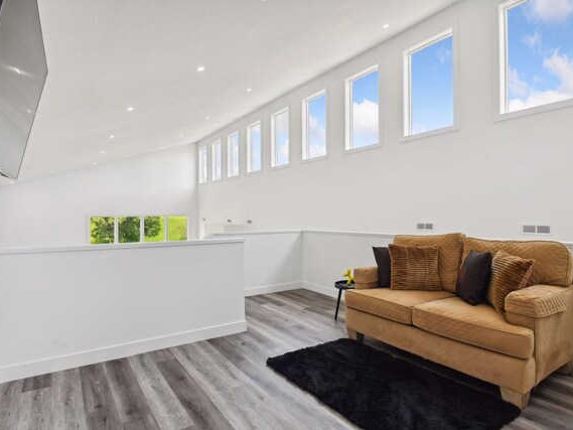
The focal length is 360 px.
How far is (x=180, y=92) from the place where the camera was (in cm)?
518

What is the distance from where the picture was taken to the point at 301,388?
246 centimetres

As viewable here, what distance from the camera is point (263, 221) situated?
810 centimetres

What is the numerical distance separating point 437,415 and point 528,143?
2818 millimetres

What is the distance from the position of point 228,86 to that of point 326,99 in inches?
66.7

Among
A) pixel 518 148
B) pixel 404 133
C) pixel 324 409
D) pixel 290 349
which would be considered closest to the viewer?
pixel 324 409

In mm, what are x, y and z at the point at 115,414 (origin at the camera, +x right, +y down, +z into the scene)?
(-1025, 1192, 2134)

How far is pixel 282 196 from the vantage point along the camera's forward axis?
7.39m

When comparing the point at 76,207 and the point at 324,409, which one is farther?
the point at 76,207

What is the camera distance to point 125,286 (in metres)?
2.97

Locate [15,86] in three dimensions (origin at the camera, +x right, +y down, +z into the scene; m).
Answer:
(-1.25, -0.59, 1.63)

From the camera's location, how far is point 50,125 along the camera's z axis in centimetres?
479

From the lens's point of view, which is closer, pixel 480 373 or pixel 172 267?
pixel 480 373

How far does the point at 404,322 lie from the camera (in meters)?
2.85

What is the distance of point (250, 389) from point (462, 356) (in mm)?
1449

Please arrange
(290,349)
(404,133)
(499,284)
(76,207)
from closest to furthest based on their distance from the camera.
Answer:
(499,284) → (290,349) → (404,133) → (76,207)

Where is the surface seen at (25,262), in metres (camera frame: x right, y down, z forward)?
(-1.91, 0.35, 2.59)

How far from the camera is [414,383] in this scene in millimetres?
2531

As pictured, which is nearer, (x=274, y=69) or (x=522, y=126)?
(x=522, y=126)

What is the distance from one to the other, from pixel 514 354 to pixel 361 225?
332 centimetres

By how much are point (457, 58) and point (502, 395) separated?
3.57 metres

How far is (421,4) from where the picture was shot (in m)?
4.17

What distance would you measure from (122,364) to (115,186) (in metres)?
9.20
